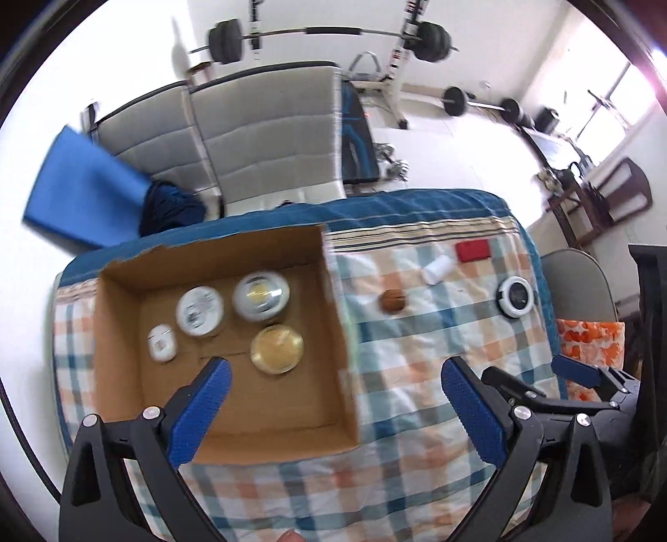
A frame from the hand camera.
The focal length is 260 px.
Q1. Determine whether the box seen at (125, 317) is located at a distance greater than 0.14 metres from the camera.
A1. Yep.

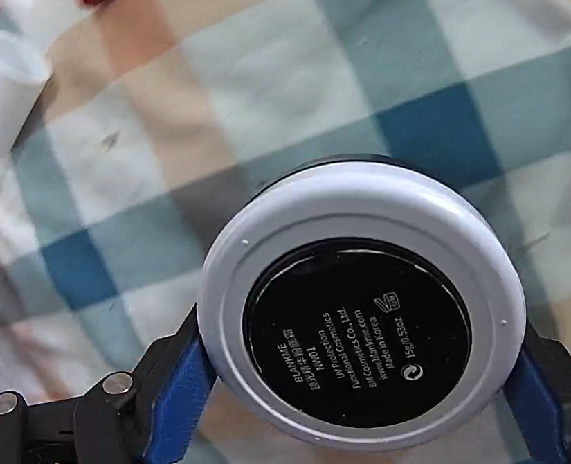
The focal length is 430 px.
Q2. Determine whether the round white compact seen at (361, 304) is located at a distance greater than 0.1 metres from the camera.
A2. Nope.

